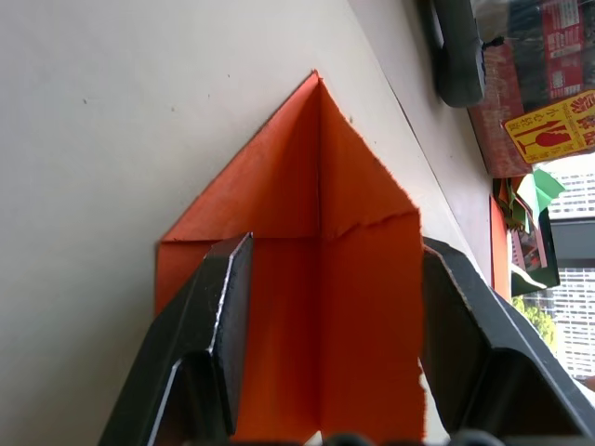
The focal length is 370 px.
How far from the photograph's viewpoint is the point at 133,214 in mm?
85

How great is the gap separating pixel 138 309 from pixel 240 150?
0.168ft

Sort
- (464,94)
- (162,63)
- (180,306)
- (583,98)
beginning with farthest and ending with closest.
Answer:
(583,98) > (464,94) > (162,63) > (180,306)

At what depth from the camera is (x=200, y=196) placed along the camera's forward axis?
9.5 cm

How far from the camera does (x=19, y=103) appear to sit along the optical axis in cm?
6.9

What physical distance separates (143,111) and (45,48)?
22 millimetres

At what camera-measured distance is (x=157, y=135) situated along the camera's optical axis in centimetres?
9.1

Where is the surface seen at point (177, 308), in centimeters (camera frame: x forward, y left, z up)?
(6.6, 2.2, -1.6)

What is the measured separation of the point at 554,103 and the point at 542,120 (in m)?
0.025

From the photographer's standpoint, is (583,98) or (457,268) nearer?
(457,268)

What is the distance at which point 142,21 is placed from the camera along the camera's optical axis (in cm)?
9.0

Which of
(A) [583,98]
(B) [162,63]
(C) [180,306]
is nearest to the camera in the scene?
(C) [180,306]

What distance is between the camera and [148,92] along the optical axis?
0.090 metres

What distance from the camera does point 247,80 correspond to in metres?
0.117

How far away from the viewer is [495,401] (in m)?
0.063

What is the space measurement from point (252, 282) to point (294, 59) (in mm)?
85

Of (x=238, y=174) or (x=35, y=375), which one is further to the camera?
(x=238, y=174)

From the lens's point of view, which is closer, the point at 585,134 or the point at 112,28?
the point at 112,28

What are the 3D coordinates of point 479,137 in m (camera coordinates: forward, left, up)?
(0.457, -0.230, 0.104)

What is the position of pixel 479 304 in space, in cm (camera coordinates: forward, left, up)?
(6.5, -3.3, -1.5)

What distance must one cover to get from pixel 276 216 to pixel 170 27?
5.9 centimetres

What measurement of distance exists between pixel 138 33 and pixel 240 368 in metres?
0.082

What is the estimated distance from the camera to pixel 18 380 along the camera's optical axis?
0.214 feet
